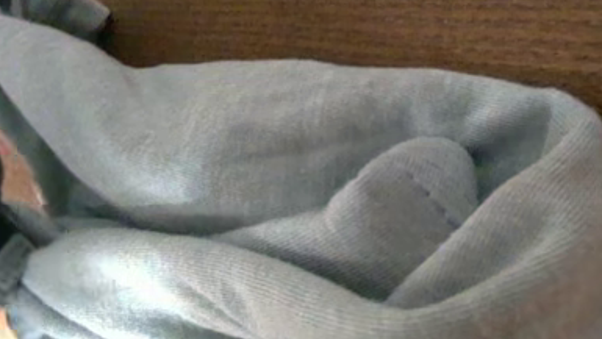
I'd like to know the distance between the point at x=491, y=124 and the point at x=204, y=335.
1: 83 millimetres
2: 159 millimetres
1: 83 millimetres
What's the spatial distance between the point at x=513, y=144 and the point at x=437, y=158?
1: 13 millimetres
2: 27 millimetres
1: 13 millimetres
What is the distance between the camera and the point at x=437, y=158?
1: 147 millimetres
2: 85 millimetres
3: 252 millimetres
2: 85 millimetres
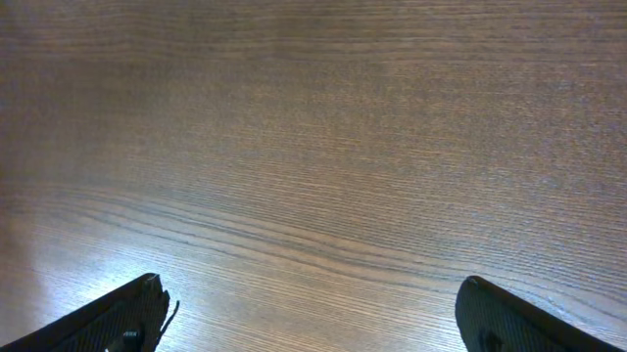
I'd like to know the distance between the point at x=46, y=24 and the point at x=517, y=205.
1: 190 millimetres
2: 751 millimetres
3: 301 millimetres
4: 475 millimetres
4: 475 millimetres
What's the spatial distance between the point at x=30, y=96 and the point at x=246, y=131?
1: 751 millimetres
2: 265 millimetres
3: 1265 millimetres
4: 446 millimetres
2: 265 millimetres
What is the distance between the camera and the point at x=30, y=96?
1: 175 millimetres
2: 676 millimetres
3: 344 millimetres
3: 344 millimetres
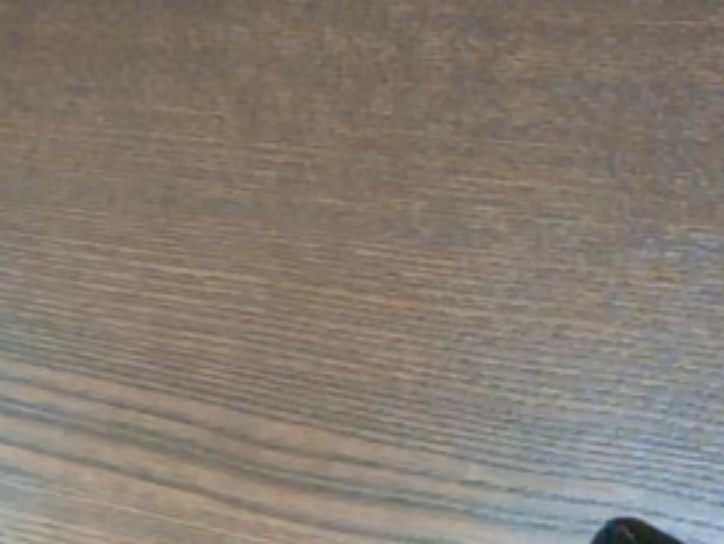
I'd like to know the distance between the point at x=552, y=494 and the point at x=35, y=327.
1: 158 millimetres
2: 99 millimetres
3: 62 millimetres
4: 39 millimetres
1: 158 millimetres
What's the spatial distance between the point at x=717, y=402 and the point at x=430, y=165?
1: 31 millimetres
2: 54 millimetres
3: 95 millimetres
3: 95 millimetres
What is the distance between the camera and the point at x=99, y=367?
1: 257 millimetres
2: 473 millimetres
1: 257 millimetres
